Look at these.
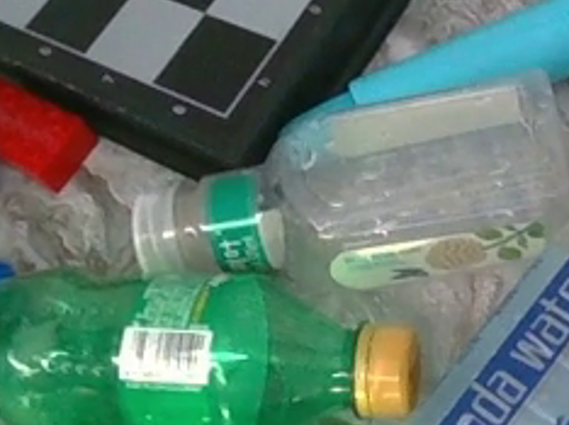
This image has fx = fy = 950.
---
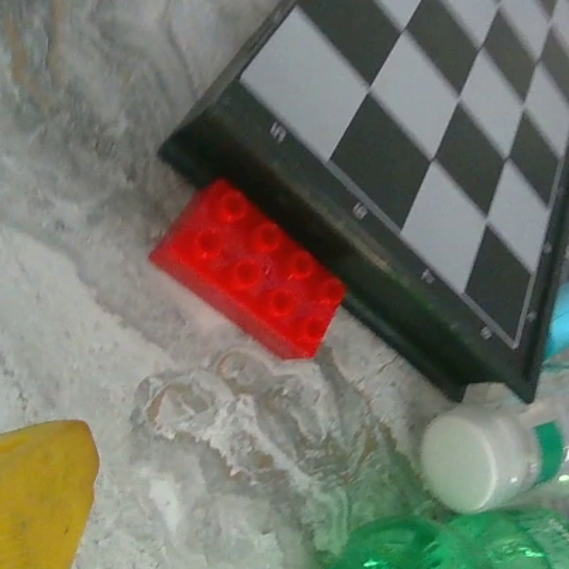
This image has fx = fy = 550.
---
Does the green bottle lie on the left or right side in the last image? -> Right.
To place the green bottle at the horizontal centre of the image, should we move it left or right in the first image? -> Right.
